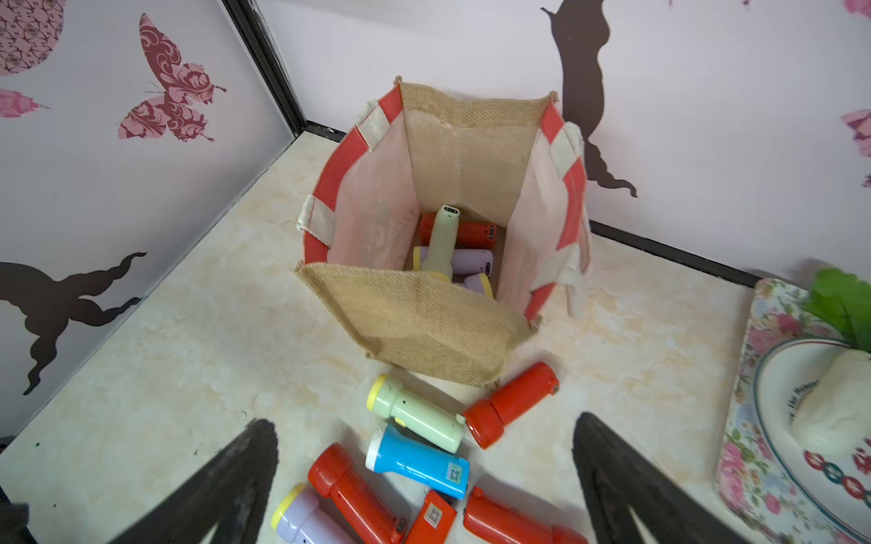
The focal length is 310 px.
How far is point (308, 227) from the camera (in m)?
0.260
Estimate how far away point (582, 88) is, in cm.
40.7
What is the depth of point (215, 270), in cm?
53.7
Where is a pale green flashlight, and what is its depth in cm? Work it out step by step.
Pixel: (394, 403)
Endpoints: (371, 388), (462, 436)
Span in pixels = sqrt((462 - 371)^2 + (436 - 388)^2) = 103 px
Physical span: about 12.0 cm
Distance from the camera = focal length * physical span / span in pixels = 310 * 12.0 / 103 = 36.1 cm
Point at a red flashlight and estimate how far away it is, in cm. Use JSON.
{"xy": [334, 477], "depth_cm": 34.2}
